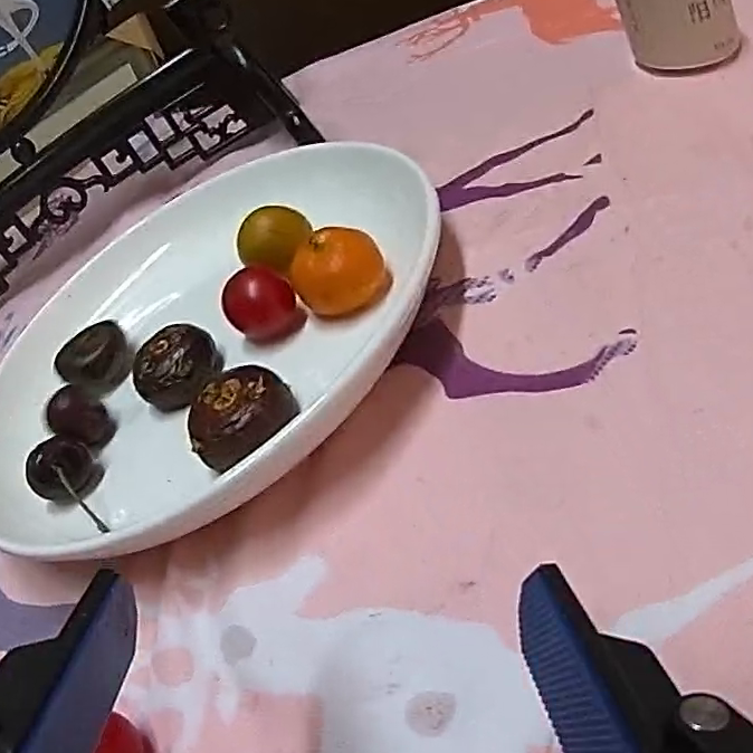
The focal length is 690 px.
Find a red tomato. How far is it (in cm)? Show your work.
Position in the image: (264, 311)
Opposite edges: (232, 275), (289, 332)
Size in the image = √((289 - 232)² + (332 - 275)²) = 81 px
Physical size ≈ 3.4 cm
Distance from the camera = focal length × physical size / size in the image = 690 × 3.4 / 81 = 29.0 cm
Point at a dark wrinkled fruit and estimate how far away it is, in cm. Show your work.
Position in the image: (177, 361)
Opposite edges: (143, 398), (206, 331)
Size in the image = √((206 - 143)² + (398 - 331)²) = 92 px
Physical size ≈ 3.9 cm
Distance from the camera = focal length × physical size / size in the image = 690 × 3.9 / 92 = 29.2 cm
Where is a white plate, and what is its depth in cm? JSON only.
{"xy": [164, 269], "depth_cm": 38.5}
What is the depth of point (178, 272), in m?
0.38
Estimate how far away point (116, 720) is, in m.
0.18
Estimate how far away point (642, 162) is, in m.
0.26
